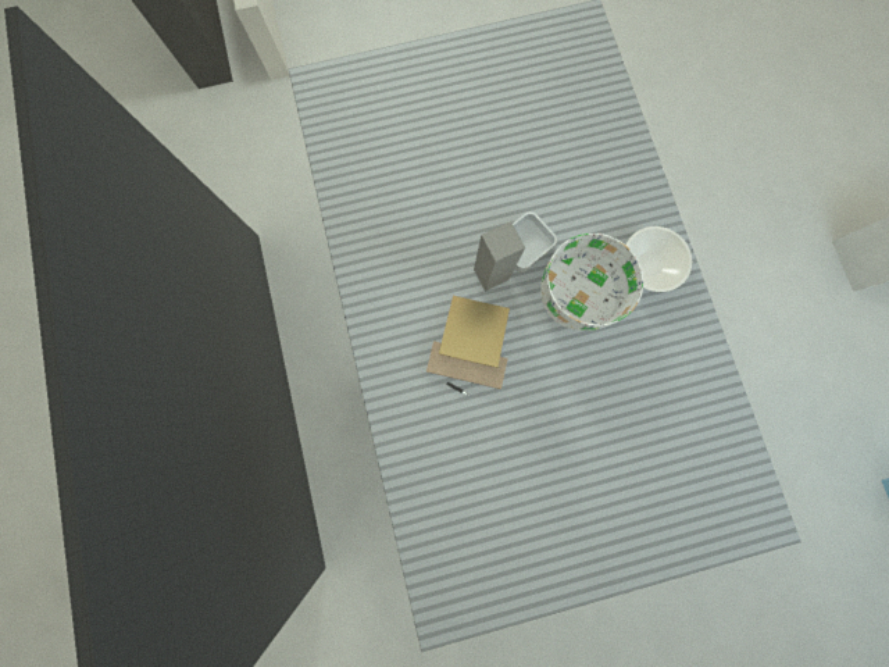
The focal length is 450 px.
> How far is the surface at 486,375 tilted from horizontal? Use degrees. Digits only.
1
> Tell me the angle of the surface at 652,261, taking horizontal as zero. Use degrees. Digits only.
0
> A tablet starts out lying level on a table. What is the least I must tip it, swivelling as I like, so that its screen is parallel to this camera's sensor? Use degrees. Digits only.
10
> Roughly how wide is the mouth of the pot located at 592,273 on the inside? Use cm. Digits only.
15
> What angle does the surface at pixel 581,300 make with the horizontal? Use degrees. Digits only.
0
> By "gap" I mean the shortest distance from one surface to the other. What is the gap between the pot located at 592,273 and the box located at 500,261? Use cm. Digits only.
5
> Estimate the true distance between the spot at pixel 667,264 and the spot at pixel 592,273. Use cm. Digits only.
14
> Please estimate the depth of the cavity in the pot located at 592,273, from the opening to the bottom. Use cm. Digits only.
9
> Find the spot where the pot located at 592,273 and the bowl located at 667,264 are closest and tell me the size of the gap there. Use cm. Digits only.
1
